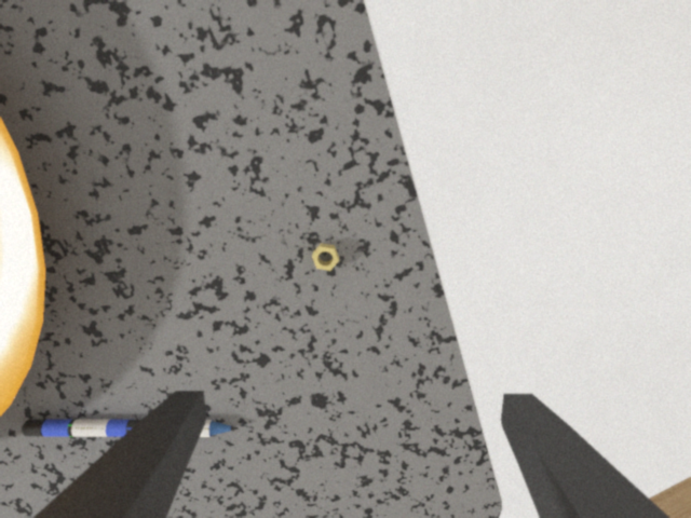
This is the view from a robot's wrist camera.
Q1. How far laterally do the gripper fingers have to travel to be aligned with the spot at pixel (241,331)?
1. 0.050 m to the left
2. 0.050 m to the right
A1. 1. 0.050 m to the left

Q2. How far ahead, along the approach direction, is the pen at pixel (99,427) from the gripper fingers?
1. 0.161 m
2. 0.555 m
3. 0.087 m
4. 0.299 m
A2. 3. 0.087 m

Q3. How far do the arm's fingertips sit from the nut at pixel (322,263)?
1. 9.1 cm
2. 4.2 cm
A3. 1. 9.1 cm

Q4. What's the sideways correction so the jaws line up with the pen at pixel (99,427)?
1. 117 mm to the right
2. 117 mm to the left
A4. 2. 117 mm to the left

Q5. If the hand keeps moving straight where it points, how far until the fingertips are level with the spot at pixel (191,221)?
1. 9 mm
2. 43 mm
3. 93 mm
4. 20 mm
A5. 3. 93 mm

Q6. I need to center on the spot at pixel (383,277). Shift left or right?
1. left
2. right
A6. 2. right

